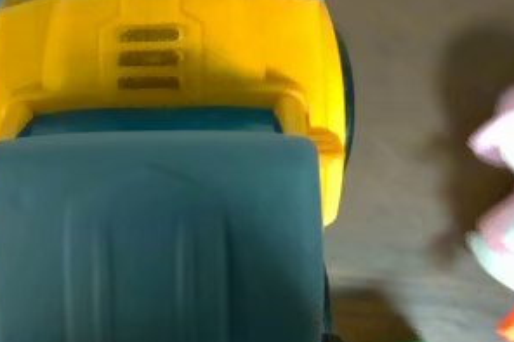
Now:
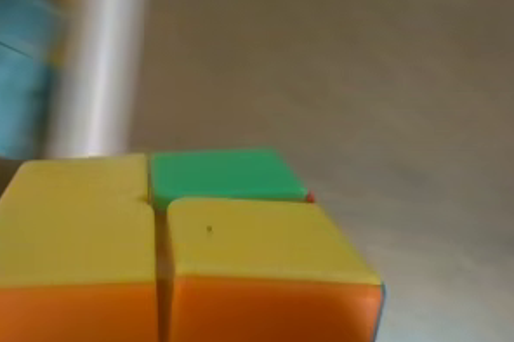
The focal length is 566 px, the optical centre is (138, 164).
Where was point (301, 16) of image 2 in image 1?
hidden
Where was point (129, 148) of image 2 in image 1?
hidden
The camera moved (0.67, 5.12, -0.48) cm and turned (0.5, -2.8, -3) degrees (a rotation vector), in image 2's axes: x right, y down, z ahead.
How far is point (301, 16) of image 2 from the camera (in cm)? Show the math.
Match in image 1: hidden, so can't triangulate
Depth by eye ≈ 30.6 cm
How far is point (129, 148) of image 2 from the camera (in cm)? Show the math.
Match in image 1: hidden, so can't triangulate
Depth by eye ≈ 32.0 cm
